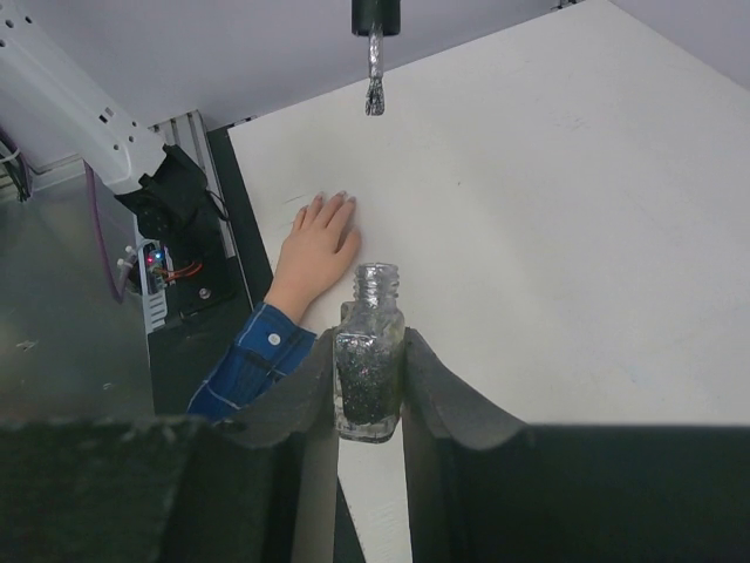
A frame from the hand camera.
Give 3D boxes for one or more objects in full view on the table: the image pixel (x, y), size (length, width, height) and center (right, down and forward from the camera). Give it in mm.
1. mannequin hand: [315, 255]; [186, 84, 45]; [-63, -33, 548] mm

